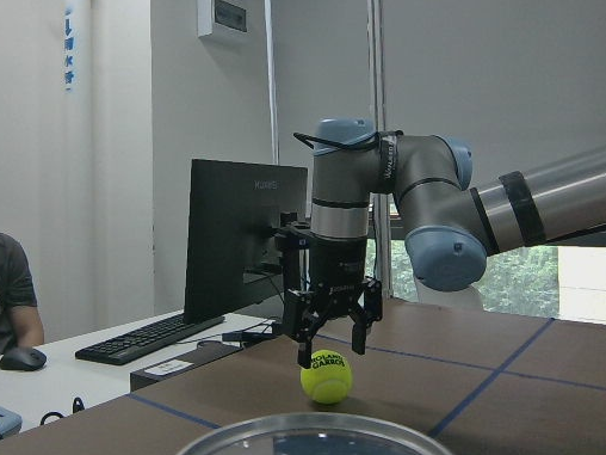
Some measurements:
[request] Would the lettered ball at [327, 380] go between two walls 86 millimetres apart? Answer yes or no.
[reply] Yes
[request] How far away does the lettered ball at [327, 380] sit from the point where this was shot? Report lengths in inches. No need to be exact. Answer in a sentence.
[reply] The camera is separated from the lettered ball at [327, 380] by 28 inches.
